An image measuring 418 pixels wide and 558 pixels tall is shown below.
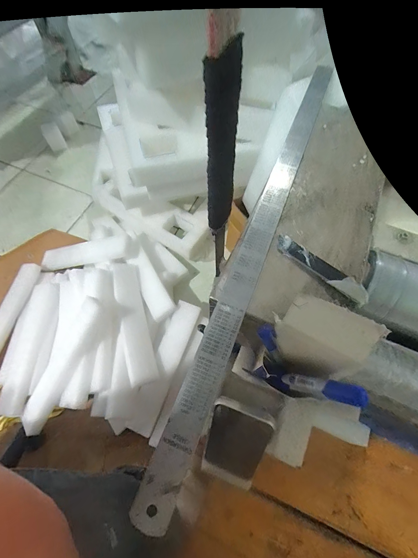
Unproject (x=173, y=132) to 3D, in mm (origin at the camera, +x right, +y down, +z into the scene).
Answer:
(-105, -436, 777)

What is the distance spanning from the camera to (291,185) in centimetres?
31.1

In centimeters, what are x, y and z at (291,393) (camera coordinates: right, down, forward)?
(8.4, 11.7, 26.8)

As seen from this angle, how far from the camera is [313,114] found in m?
0.370

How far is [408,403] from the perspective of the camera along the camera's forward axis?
10.45 inches

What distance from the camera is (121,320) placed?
29.29 inches

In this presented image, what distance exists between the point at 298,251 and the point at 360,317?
95 mm

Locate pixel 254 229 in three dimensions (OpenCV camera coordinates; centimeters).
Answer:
(4.9, -5.3, 28.0)

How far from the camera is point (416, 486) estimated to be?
1.395ft

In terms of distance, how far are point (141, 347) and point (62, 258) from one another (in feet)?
1.528

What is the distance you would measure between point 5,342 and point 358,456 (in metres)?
0.973

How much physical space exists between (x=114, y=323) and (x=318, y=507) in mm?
590

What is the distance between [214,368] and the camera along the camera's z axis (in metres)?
0.219

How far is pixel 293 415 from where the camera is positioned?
31.5 cm

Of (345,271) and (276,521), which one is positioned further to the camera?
(276,521)

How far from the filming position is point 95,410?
2.242 feet

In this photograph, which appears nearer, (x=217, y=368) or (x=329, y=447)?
(x=217, y=368)

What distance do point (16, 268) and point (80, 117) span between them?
80.0cm

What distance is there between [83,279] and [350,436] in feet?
2.458

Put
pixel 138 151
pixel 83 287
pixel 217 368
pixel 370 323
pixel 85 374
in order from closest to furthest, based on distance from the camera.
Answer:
pixel 370 323, pixel 217 368, pixel 85 374, pixel 83 287, pixel 138 151

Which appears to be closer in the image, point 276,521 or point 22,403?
point 276,521

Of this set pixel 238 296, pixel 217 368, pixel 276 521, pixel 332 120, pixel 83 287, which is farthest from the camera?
pixel 83 287

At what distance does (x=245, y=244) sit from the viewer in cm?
27.0
